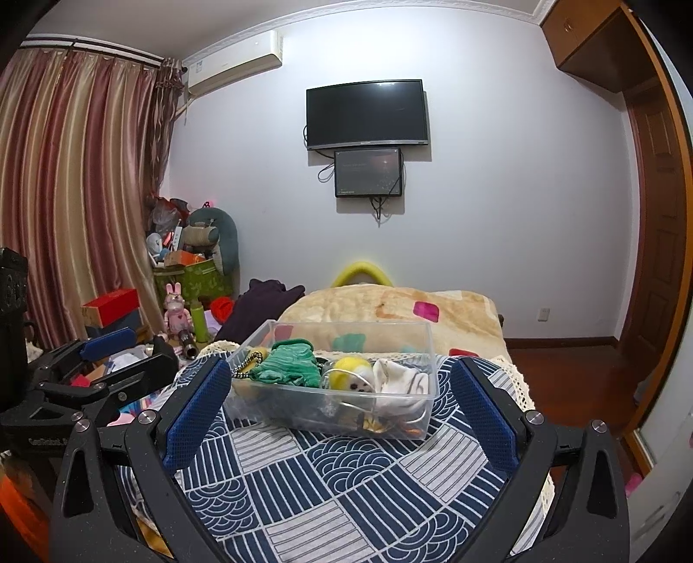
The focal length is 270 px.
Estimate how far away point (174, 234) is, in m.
1.633
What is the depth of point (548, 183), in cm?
118.5
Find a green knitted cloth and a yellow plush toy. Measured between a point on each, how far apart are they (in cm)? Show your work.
Green knitted cloth: at (289, 364), depth ≈ 28.3 cm
Yellow plush toy: at (340, 380), depth ≈ 25.8 cm
Offset in the image plane ≈ 5.6 cm
Depth offset = 28.3 − 25.8 = 2.5 cm
Straight-line distance = √(offset in the image plane² + depth offset²) = √(5.6² + 2.5²) = 6.1 cm
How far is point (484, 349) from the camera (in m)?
0.632
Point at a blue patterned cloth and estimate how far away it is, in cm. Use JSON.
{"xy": [275, 493], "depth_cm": 19.9}
